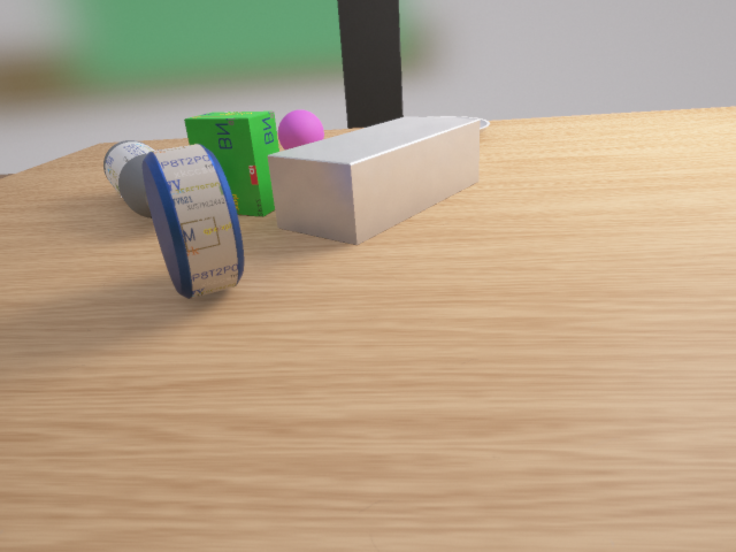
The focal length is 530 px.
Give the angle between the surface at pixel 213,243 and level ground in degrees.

~90 deg

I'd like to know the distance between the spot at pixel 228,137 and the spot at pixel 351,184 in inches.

~5.4 inches

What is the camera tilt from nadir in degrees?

~66 deg

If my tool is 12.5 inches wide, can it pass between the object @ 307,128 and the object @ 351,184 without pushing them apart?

no

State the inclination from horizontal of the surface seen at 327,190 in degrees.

~90 deg

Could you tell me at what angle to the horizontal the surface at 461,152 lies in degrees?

~90 deg

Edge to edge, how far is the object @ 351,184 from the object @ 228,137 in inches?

~1.3 inches

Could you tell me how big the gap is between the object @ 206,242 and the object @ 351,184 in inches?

~2.7 inches

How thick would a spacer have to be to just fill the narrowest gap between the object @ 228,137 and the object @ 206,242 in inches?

~3.7 inches

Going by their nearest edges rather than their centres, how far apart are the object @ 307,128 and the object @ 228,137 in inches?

~6.3 inches

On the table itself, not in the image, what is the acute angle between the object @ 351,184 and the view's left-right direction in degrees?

~53 deg

